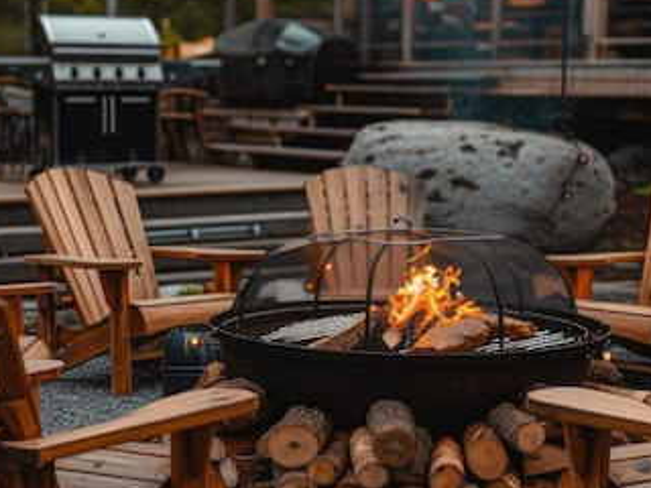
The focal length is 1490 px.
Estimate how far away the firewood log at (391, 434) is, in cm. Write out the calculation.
Edge pixels: (383, 399), (404, 468)
Actual size: about 23.0 cm
Apparent size = sqrt((404 - 383)^2 + (468 - 399)^2) = 72 px
Distance = focal length * actual size / apparent size = 1490 * 23.0 / 72 = 476.0 cm
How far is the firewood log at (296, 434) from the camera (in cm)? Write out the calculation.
Edge pixels: (322, 411), (272, 464)
Actual size: about 23.8 cm
Apparent size = sqrt((322 - 272)^2 + (464 - 411)^2) = 73 px
Distance = focal length * actual size / apparent size = 1490 * 23.8 / 73 = 485.8 cm
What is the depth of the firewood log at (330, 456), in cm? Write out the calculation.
Edge pixels: (347, 436), (309, 479)
Actual size: about 18.7 cm
Apparent size = sqrt((347 - 309)^2 + (479 - 436)^2) = 57 px
Distance = focal length * actual size / apparent size = 1490 * 18.7 / 57 = 488.8 cm
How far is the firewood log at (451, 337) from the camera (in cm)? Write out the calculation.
Edge pixels: (414, 341), (492, 334)
Actual size: about 25.8 cm
Apparent size = sqrt((492 - 414)^2 + (341 - 334)^2) = 78 px
Distance = focal length * actual size / apparent size = 1490 * 25.8 / 78 = 492.8 cm
